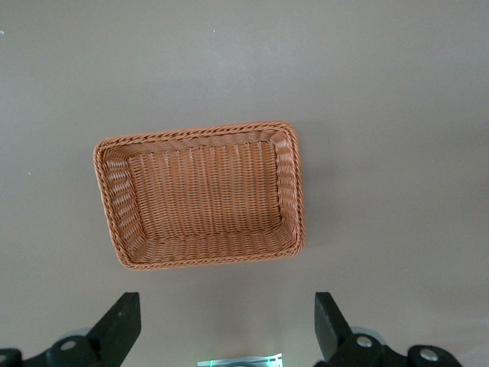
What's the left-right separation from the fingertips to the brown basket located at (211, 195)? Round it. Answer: left by 0.06 m
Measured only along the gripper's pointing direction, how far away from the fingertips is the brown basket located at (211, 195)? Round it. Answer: approximately 0.40 m
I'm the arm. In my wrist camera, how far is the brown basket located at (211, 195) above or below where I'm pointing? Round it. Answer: up by 0.01 m
